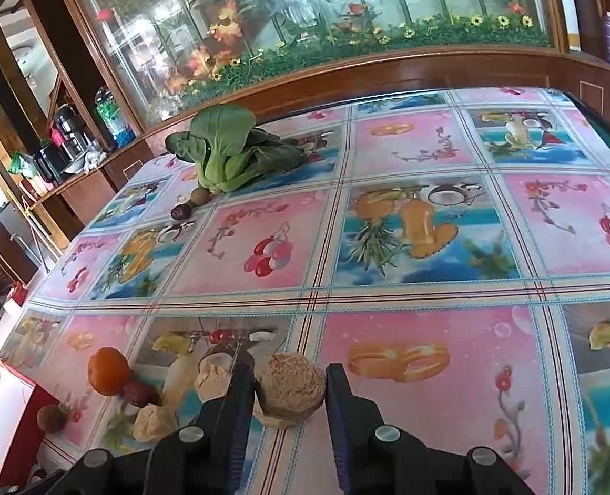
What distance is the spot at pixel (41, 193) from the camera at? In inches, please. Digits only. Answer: 54.2
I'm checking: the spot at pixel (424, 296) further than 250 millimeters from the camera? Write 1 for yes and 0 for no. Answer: 0
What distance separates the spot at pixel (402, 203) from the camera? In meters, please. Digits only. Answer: 0.246
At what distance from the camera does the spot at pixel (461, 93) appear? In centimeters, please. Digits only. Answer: 36.1
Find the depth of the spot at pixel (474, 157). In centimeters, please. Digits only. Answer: 26.9
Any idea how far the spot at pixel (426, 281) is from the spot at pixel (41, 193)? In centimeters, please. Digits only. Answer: 199.3
